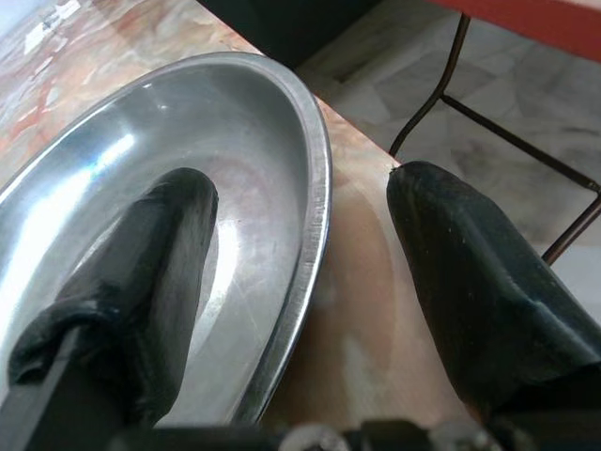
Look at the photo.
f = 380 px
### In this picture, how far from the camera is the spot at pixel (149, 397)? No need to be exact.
around 6cm

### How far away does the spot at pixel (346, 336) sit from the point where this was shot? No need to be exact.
around 10cm

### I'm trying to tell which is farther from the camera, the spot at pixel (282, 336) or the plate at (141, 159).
the plate at (141, 159)

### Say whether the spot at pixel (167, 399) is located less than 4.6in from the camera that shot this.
yes

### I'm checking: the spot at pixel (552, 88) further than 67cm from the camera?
yes

